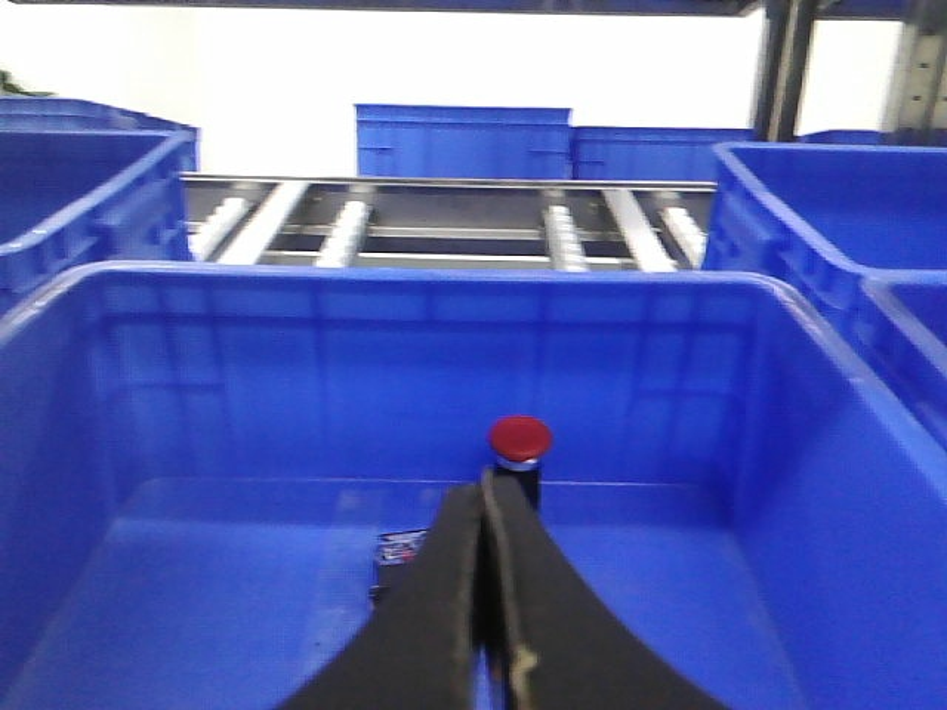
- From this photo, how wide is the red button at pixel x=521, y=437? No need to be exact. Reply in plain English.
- 37 mm or so.
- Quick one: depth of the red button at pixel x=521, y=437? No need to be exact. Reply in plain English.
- 436 mm or so.
